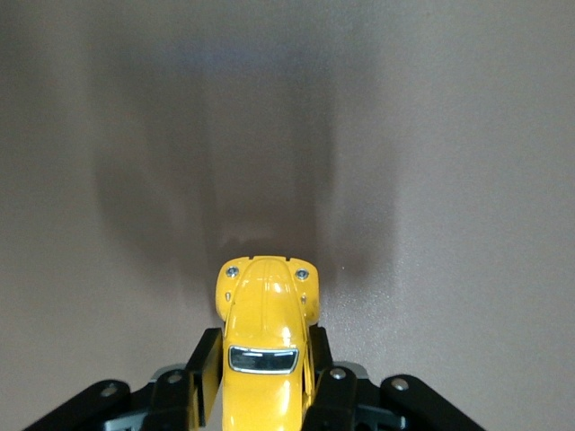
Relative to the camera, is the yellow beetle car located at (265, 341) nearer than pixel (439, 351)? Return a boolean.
True
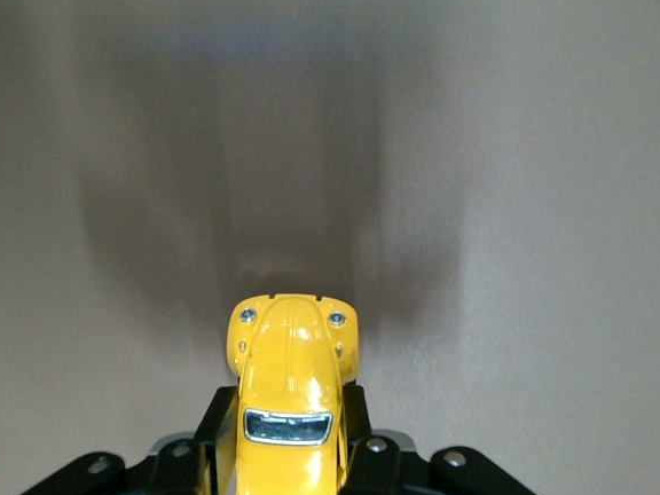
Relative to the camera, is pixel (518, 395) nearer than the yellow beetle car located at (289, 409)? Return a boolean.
False
